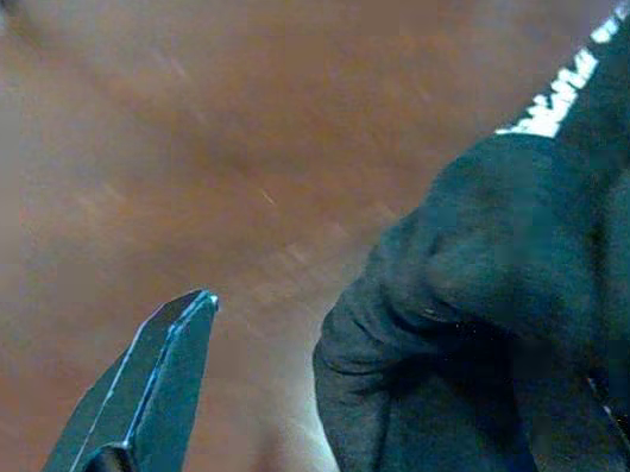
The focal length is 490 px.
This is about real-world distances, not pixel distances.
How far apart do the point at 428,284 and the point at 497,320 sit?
0.014m

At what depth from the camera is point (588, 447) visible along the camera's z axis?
70mm

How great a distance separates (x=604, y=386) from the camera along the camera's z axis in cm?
6.6

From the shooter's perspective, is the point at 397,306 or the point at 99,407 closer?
the point at 99,407

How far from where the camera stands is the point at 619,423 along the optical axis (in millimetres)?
65

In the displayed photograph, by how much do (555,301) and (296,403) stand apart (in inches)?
4.66

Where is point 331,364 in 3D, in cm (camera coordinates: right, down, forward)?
(0.5, 3.7, 13.9)

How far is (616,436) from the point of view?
0.065m

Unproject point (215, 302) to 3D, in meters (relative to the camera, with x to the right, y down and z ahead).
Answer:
(-0.023, 0.016, 0.115)

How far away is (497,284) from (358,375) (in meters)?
0.078

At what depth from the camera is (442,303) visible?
3.32 inches

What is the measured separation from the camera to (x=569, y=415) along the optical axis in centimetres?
7.2

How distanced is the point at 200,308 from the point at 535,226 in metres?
0.066

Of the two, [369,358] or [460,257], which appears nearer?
[460,257]

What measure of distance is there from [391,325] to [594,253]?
54mm

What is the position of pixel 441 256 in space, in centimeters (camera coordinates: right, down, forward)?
(2.1, 0.3, 7.9)

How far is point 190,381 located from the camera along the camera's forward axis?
0.299 ft

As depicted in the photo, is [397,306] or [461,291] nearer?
[461,291]

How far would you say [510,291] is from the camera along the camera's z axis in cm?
6.8

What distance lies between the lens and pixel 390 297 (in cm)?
10.4
